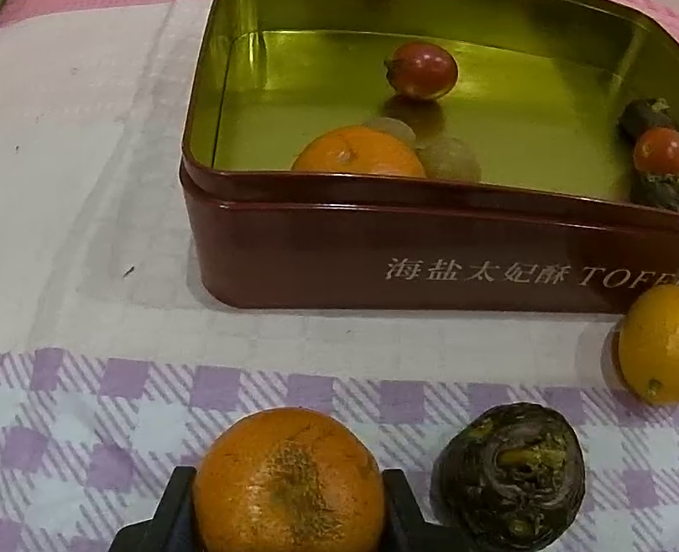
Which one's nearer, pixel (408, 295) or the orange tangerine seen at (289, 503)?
orange tangerine seen at (289, 503)
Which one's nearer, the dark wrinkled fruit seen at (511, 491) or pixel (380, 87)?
dark wrinkled fruit seen at (511, 491)
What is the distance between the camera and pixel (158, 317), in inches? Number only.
5.8
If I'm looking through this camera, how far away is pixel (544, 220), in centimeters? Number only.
12.6
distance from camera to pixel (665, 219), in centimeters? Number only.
12.6
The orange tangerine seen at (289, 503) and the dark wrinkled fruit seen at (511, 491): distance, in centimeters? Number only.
5.2
